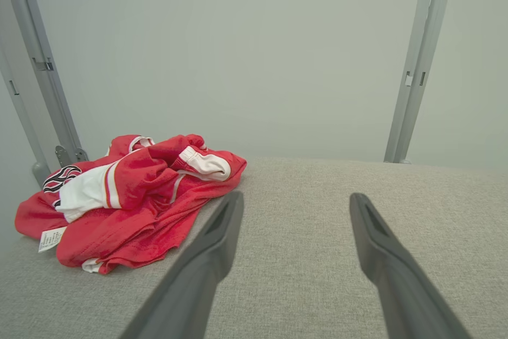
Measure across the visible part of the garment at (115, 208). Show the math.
Actual span ≈ 20.8 cm
Edges: (60, 263), (191, 134)
Apparent span = √((191 - 60)² + (263 - 134)²) = 184 px
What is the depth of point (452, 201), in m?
0.371
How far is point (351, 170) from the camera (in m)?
0.458
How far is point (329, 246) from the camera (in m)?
0.285
